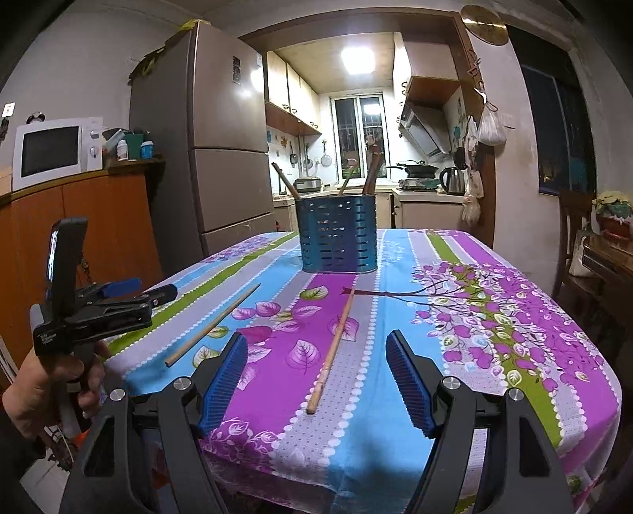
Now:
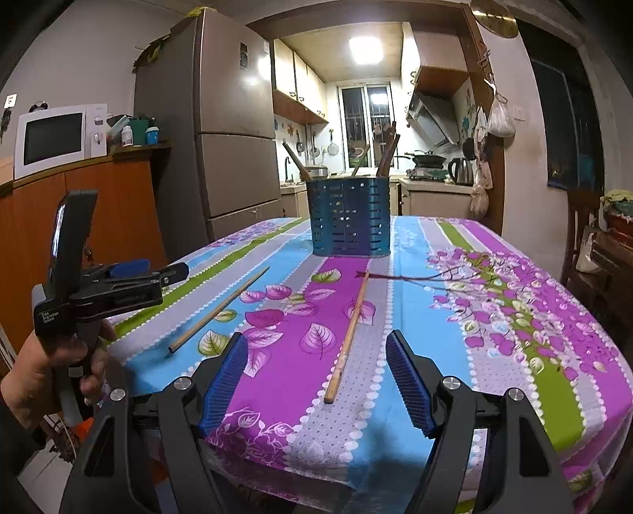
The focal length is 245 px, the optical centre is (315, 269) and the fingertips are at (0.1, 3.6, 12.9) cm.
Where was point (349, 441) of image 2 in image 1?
[327, 448]
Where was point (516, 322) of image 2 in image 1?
[497, 335]
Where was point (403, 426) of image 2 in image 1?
[378, 435]
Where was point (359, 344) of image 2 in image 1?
[341, 359]
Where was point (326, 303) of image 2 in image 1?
[312, 320]
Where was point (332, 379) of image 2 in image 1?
[314, 392]
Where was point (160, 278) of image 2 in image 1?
[150, 300]
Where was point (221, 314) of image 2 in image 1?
[214, 331]
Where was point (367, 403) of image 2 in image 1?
[345, 414]
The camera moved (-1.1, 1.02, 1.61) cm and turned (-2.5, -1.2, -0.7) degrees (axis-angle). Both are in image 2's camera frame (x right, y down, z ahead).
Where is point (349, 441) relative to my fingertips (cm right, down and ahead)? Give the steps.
Match in image 1: (327, 448)
Lens distortion: too large to triangulate
Depth ≈ 12.0 cm
Right of the camera ≈ 2.1 cm
Down from the camera ≈ 10.4 cm
From the fingertips = (right, down, depth) - fingertips = (2.1, 10.4, 12.0) - (0.1, 3.6, 12.9) = (2.0, 6.8, -0.9) cm
Between the fingers? no
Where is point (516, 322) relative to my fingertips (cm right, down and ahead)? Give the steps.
Match in image 1: (497, 335)
Lens distortion: too large to triangulate
Depth ≈ 19.1 cm
Right of the camera ≈ 21.7 cm
Down from the camera ≈ 5.7 cm
From the fingertips = (right, down, depth) - fingertips = (21.7, 5.7, 19.1) - (0.1, 3.6, 12.9) = (21.6, 2.1, 6.2) cm
Between the fingers? no
